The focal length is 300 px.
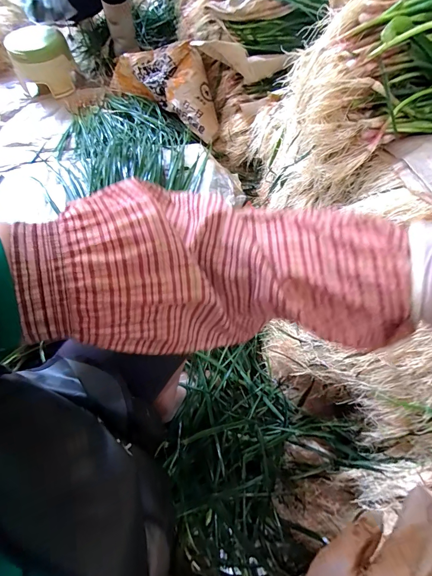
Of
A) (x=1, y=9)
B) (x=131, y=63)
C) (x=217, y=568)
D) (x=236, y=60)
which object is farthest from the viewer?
(x=1, y=9)

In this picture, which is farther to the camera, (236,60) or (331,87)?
(236,60)

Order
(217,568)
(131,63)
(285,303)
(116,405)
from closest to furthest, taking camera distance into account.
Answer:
1. (285,303)
2. (116,405)
3. (217,568)
4. (131,63)

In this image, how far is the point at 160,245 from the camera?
0.615ft

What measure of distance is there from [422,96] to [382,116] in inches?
2.36

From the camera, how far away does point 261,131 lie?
2.795ft

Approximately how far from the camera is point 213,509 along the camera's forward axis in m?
0.635

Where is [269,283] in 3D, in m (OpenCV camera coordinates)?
(0.033, -0.004, 0.189)

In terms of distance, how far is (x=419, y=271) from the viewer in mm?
165

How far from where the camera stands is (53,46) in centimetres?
101.3

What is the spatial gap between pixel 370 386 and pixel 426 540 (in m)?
0.200

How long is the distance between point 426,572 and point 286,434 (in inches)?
15.59

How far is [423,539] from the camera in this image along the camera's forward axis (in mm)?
264

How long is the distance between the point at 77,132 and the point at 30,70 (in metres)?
0.313

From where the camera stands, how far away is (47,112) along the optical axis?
112.9 cm

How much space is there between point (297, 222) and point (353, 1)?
53.0cm

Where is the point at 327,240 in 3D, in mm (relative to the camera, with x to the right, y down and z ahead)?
(68, -31, 185)

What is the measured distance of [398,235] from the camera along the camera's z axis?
0.173 metres

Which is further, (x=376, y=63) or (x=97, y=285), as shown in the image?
(x=376, y=63)

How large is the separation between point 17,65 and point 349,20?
1.233m

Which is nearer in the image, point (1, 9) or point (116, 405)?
point (116, 405)

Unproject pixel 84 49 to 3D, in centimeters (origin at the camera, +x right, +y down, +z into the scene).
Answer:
(-64.8, -116.9, 131.4)

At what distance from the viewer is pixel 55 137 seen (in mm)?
1065
